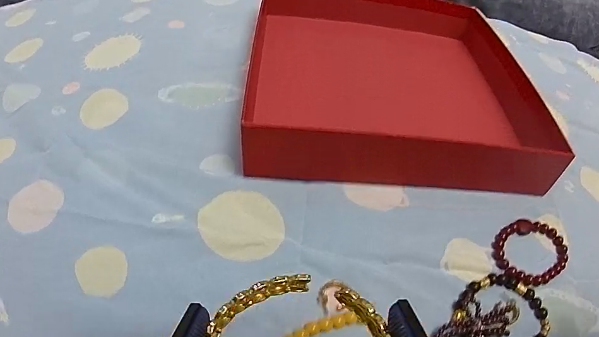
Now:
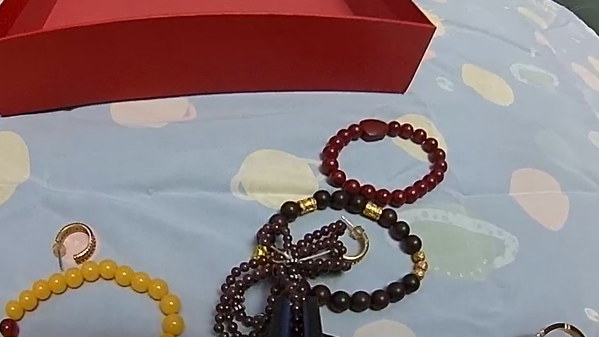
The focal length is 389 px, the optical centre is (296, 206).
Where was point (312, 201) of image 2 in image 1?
[487, 280]
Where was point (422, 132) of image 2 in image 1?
[554, 230]
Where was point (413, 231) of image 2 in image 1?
[543, 304]
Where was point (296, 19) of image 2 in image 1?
[492, 147]
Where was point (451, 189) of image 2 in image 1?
[568, 275]
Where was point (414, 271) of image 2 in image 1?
[541, 331]
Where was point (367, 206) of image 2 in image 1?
[518, 285]
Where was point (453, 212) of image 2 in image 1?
[568, 292]
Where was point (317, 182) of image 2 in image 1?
[490, 265]
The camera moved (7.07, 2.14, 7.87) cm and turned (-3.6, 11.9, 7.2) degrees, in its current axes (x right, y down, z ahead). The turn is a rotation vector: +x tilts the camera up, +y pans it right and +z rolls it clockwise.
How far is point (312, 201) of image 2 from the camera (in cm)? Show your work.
Match in image 1: (487, 280)
Lens distortion: too large to triangulate
Estimated depth ≈ 16.5 cm
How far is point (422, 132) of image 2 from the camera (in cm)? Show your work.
Match in image 1: (554, 230)
Lens distortion: too large to triangulate
Estimated depth ≈ 20.3 cm
